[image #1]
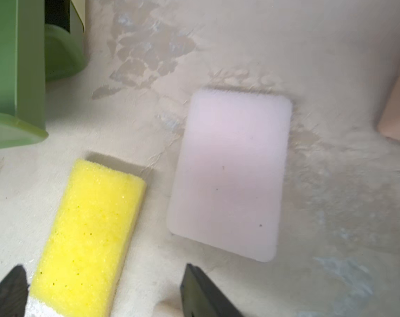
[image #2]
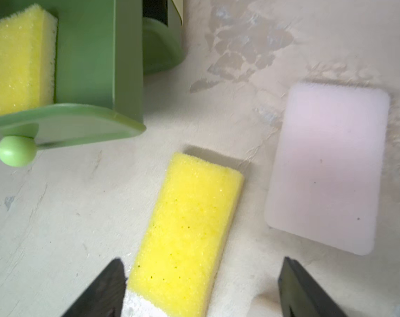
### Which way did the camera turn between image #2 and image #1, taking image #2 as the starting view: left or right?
right

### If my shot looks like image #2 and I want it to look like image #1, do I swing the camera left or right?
right

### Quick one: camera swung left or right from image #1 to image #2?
left

